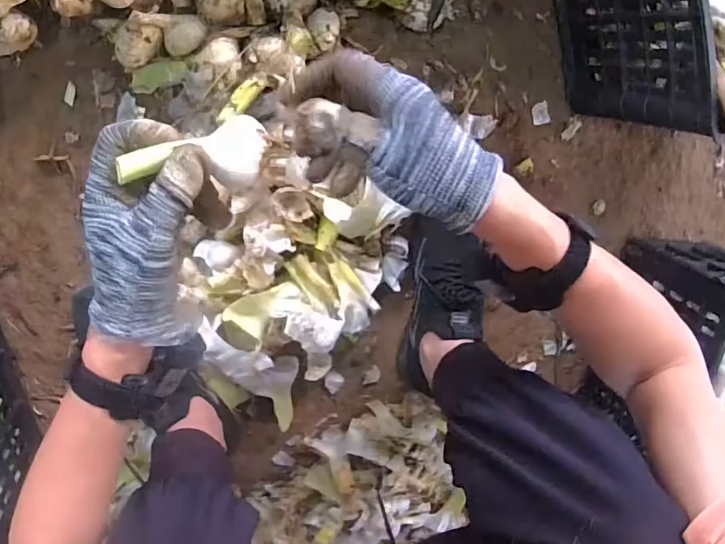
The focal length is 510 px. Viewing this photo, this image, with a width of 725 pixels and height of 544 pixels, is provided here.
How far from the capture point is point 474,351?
46.4 centimetres

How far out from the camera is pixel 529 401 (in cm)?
36.4

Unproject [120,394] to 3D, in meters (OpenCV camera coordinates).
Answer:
(-0.149, 0.082, 0.291)

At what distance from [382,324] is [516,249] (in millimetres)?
318

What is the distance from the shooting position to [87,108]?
0.42m

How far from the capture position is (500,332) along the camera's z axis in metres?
0.65

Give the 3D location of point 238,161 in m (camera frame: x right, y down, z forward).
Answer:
(-0.068, -0.061, 0.270)

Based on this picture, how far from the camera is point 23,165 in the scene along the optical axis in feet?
1.38

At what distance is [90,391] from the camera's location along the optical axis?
0.920 feet

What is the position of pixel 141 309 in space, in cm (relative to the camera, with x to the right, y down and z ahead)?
(-12.3, 2.3, 26.8)

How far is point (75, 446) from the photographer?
0.895 feet

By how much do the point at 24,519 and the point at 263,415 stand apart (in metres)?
0.35

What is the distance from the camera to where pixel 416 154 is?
0.860 feet

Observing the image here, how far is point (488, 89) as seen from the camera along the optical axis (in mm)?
526
